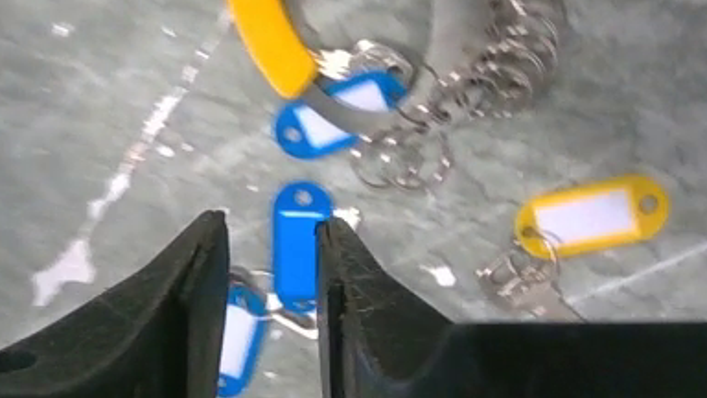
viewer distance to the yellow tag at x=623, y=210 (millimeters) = 236
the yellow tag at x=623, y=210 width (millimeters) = 22
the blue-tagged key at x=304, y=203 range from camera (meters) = 0.26
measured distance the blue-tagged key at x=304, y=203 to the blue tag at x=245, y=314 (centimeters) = 5
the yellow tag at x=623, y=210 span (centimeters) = 5
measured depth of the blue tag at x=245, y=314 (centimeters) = 27
